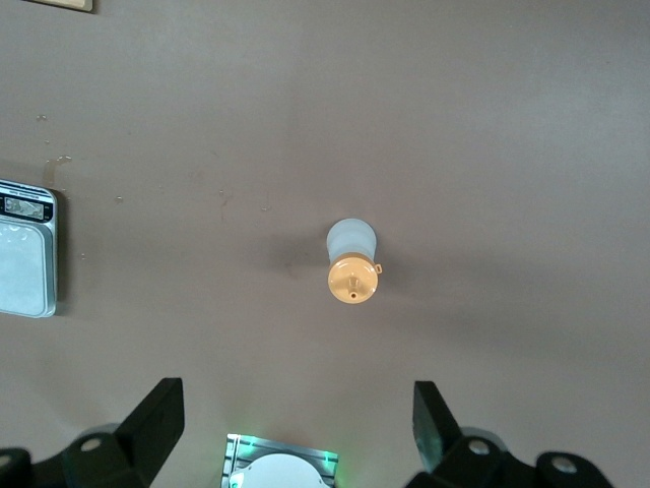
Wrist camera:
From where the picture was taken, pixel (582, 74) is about 19 inches away.
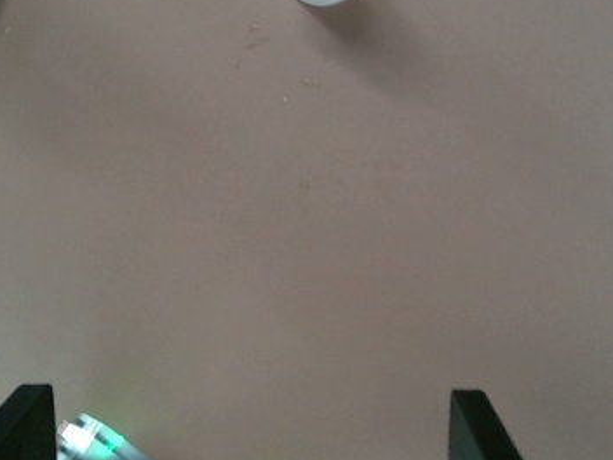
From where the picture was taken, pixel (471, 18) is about 20 inches away.
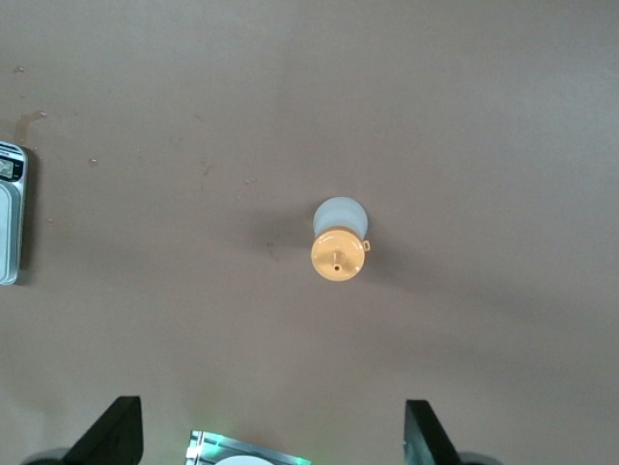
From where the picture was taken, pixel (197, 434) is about 27 inches away.
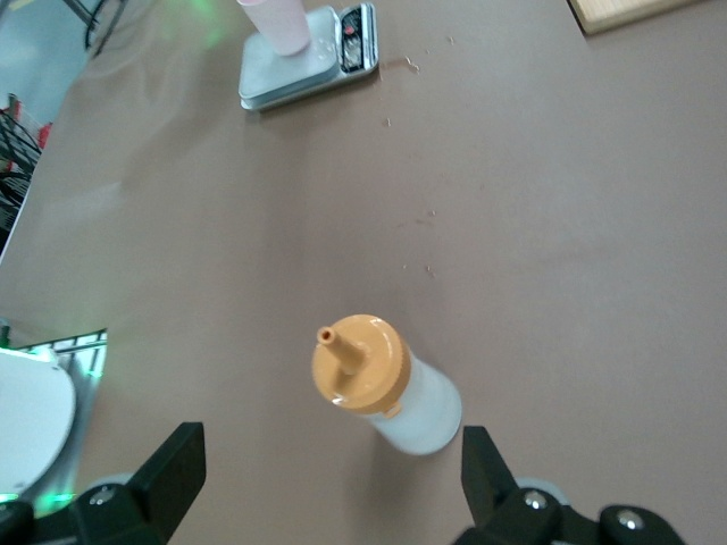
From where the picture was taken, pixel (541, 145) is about 18 inches away.
